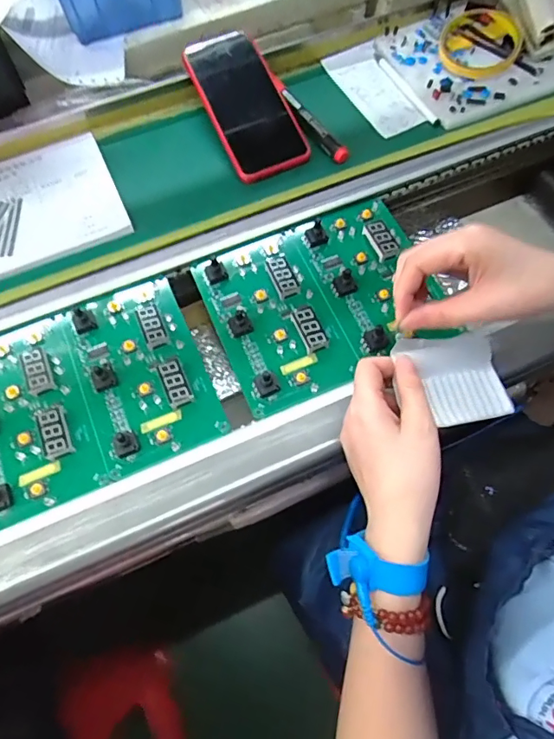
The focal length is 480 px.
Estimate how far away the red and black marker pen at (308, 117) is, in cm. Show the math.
Edges: (273, 80), (348, 158)
Physical size parallel to the image plane ~ 11.2 cm
Apparent size = sqrt((348 - 273)**2 + (158 - 80)**2) = 108 px
Distance = focal length * physical size / apparent size = 480 * 11.2 / 108 = 49.8 cm
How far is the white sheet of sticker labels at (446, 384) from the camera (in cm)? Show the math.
Edges: (397, 340), (514, 412)
Physical size parallel to the image plane ~ 9.9 cm
Apparent size = sqrt((514 - 397)**2 + (412 - 340)**2) = 137 px
Distance = focal length * physical size / apparent size = 480 * 9.9 / 137 = 34.7 cm
